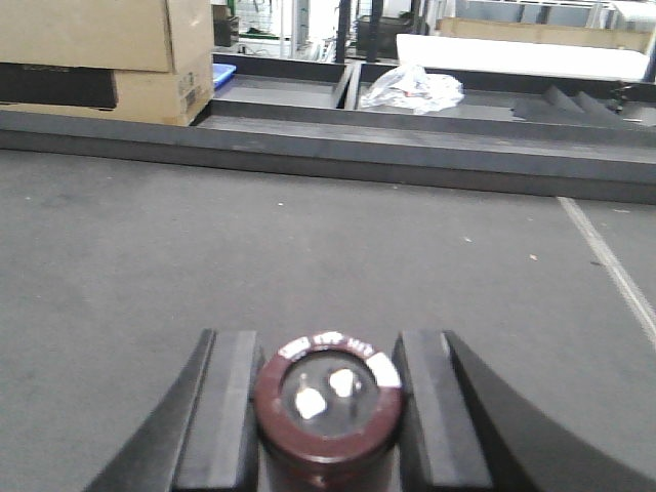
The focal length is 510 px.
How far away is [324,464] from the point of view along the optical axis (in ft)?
0.277

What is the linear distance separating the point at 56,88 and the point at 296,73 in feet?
3.085

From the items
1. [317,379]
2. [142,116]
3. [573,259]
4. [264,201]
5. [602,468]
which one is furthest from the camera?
[142,116]

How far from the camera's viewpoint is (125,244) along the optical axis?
2.317ft

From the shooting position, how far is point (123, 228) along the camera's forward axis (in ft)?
2.430

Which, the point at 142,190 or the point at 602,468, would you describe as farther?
the point at 142,190

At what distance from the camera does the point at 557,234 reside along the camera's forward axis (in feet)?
2.581

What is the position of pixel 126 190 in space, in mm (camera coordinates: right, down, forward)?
(-332, -65, 839)

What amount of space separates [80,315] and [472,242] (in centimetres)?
53.2

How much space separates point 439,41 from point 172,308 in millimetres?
1957

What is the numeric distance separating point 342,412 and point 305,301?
533 mm

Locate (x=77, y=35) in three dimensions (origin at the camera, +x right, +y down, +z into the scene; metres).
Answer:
(-0.416, -0.325, 0.847)

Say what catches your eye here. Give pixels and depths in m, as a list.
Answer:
- cylindrical capacitor [328, 399]: 0.093 m
- blue bin [223, 74]: 1.644 m
- grey mat [306, 257]: 0.699 m
- cardboard box [98, 46]: 0.855 m

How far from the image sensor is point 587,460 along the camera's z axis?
69 mm

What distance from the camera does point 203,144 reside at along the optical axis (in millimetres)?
896

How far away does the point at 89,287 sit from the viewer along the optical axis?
0.624m

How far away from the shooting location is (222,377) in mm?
95

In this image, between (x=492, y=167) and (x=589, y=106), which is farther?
(x=589, y=106)
